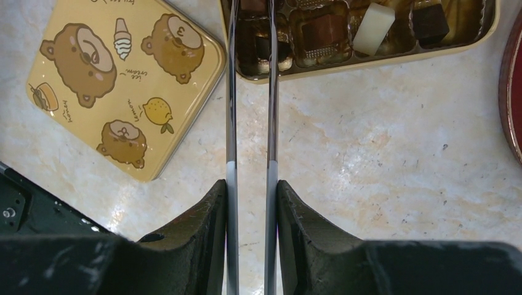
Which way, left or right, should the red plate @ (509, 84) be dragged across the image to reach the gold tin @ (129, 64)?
left
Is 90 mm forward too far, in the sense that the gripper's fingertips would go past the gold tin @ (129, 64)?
no
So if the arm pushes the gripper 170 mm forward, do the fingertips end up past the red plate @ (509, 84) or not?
yes
